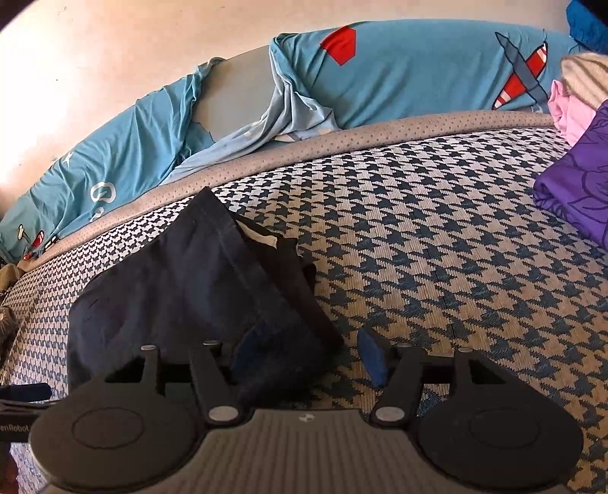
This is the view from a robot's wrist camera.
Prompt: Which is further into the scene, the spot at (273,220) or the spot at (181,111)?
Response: spot at (181,111)

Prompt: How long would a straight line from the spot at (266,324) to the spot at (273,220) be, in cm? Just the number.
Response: 13

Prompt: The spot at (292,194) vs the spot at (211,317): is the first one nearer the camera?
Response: no

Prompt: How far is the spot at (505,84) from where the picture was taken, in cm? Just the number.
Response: 28

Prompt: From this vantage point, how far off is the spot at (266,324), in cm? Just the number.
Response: 17

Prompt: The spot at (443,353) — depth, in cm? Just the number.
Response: 15

